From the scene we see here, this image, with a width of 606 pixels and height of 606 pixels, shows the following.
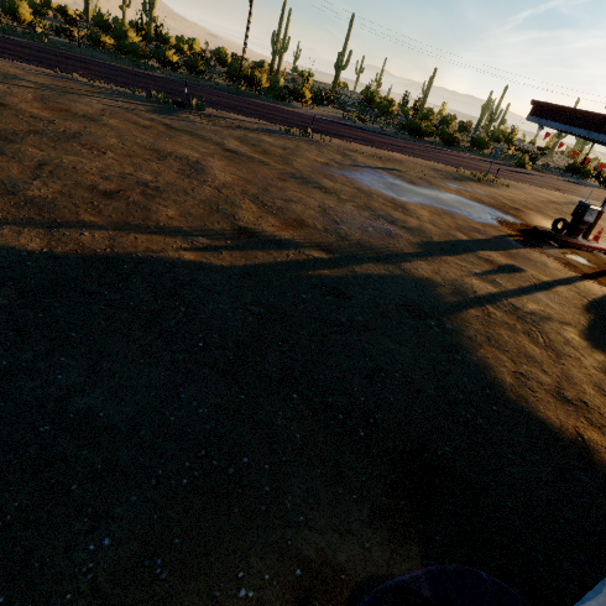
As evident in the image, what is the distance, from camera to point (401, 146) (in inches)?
1060

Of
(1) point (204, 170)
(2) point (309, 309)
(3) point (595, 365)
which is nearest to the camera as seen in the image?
(2) point (309, 309)

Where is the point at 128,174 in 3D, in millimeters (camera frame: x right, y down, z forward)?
(-4456, -3329, 10268)

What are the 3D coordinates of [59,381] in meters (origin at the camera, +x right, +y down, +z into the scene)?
(-2.64, 0.84, 4.60)

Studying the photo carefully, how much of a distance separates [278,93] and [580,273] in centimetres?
2739

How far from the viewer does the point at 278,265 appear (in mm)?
8136

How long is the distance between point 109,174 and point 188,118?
30.2ft

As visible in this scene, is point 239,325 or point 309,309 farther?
point 309,309

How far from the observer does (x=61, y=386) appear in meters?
4.56

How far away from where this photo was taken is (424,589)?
3.41 m

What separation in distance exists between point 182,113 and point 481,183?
17.0 meters

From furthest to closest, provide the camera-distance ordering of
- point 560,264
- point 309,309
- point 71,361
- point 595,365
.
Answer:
1. point 560,264
2. point 595,365
3. point 309,309
4. point 71,361

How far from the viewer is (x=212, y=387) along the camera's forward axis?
16.4 ft

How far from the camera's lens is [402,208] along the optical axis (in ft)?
45.7

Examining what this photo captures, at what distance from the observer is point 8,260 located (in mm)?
6241

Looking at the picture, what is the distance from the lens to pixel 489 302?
8.87 meters

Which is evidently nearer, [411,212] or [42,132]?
[42,132]

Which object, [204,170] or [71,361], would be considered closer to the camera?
[71,361]

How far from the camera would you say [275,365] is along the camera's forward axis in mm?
5620

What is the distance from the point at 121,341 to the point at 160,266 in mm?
2044

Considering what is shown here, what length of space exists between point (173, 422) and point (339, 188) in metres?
11.4

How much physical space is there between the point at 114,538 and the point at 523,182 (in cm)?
3138

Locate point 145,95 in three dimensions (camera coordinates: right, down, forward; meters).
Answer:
(-7.62, -10.16, 19.13)
